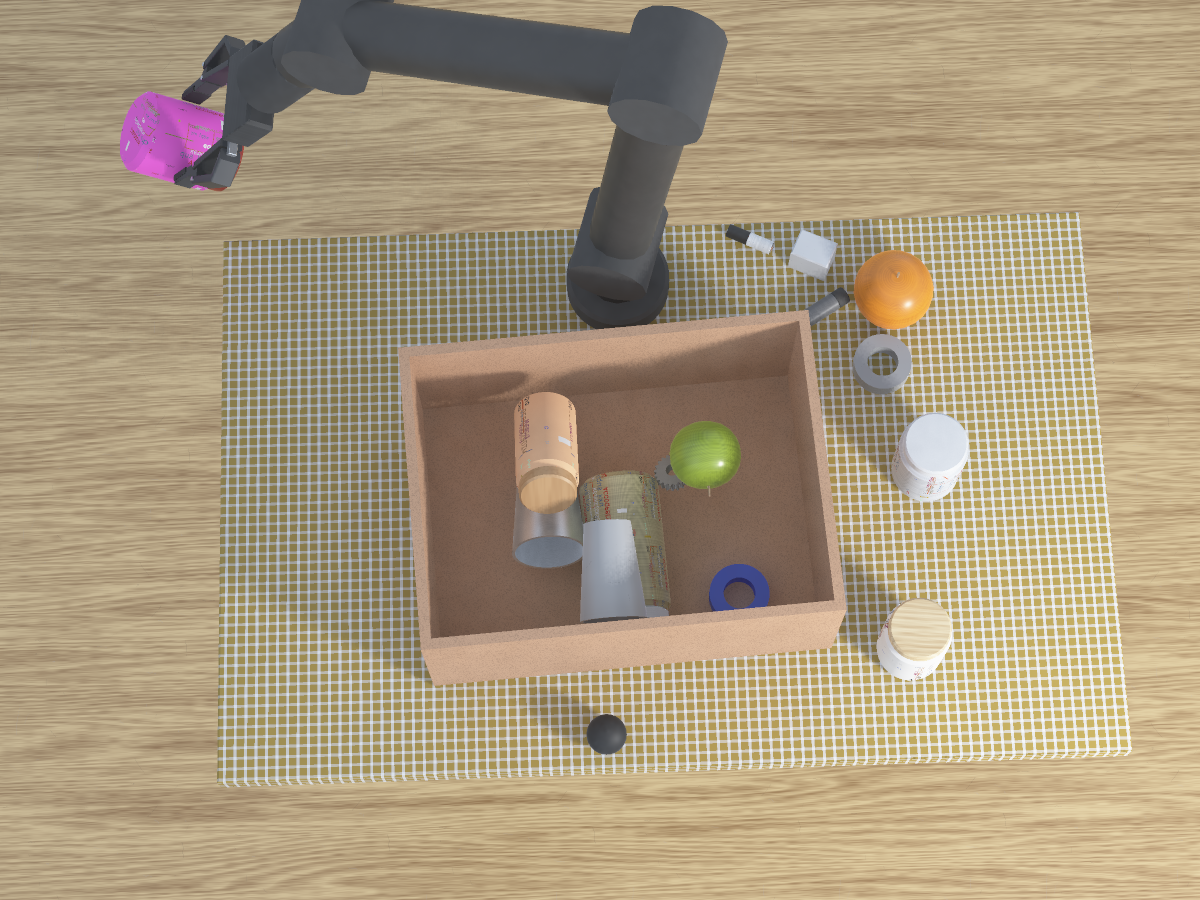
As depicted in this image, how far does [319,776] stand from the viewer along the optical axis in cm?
239.4

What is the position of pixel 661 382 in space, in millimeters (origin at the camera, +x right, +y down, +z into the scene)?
(63, -70, 2491)

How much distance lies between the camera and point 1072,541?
8.065 ft

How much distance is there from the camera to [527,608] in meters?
2.439

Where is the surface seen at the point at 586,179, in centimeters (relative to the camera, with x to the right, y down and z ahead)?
(-2.0, -39.4, 352.3)

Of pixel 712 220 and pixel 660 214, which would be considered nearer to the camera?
pixel 660 214

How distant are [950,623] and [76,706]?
1442 mm

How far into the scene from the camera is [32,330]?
11.355 ft

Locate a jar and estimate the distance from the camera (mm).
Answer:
(546, 452), 2334 mm

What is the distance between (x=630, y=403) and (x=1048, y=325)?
445 millimetres

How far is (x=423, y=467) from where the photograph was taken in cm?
241.1

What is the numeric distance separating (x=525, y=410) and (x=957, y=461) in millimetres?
428

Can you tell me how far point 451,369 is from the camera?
94.05 inches

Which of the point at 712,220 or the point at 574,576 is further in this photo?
the point at 712,220

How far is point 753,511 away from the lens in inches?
97.11

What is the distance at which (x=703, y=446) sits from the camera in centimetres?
234.5

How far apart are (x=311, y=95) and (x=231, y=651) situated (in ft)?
4.418

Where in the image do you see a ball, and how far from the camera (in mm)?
[606, 734], 2364 mm

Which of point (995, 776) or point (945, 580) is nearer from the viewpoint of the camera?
point (945, 580)
